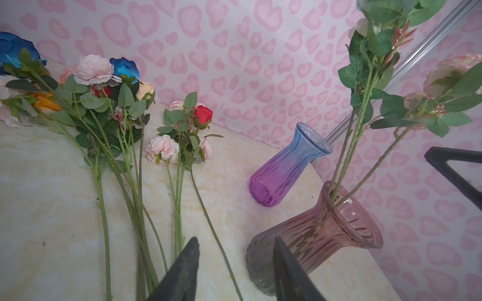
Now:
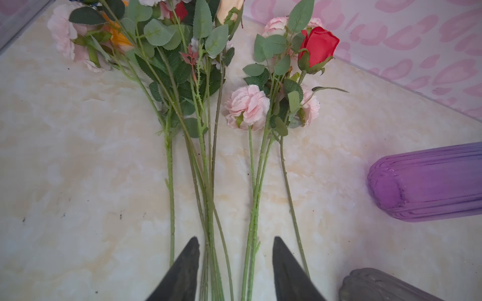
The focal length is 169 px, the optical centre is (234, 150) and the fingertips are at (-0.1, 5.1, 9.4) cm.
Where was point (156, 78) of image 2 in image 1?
[88, 129]
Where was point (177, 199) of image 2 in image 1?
[107, 220]
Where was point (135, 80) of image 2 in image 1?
[62, 132]
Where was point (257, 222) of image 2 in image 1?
[181, 224]
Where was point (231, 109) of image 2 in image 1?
[152, 149]
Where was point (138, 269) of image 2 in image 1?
[68, 287]
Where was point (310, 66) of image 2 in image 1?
[200, 124]
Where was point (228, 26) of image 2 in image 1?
[145, 101]
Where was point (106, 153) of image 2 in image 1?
[24, 191]
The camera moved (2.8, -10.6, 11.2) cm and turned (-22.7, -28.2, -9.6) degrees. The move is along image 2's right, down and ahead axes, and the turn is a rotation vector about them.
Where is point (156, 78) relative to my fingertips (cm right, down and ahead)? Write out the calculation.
In image 1: (88, 129)
Lens distortion: small
Corrected for the turn = (88, 129) rotated by (22.7, 28.2, 9.6) degrees = (196, 51)
Disparity in x = 196 − 156 = 40 px
Pixels from centre = 196 − 234 = -38 px
Depth = (focal length × move right − pixels from centre × move ahead) / disparity = (169 × 2.8 − (-38) × 11.2) / 40 = (473.2 − (-425.6)) / 40 = 898.8 / 40 = 22.5 cm
Right of the camera ≈ -10.5 cm
Down from the camera ≈ -8.9 cm
From the fingertips = (right, down, depth) − fingertips = (-10.5, -8.9, 22.5) − (-0.1, 5.1, 9.4) = (-10.4, -14.0, 13.1) cm
Between the fingers? no
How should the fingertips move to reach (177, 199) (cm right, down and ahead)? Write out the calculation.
In image 1: (107, 220)
Lens distortion: small
Corrected for the turn = (107, 220) rotated by (22.7, 28.2, 9.6) degrees = (209, 132)
Disparity in y = 132 − 199 = -67 px
Pixels from centre = 132 − 150 = -18 px
Depth = (focal length × move down − pixels from centre × move ahead) / disparity = (169 × (-10.6) − (-18) × 11.2) / (-67) = (-1791.4 − (-201.6)) / (-67) = -1589.8 / (-67) = 23.7 cm
Right of the camera ≈ -8.1 cm
Down from the camera ≈ 6.5 cm
From the fingertips = (right, down, depth) − fingertips = (-8.1, 6.5, 23.7) − (-0.1, 5.1, 9.4) = (-8.0, 1.4, 14.3) cm
Between the fingers? no
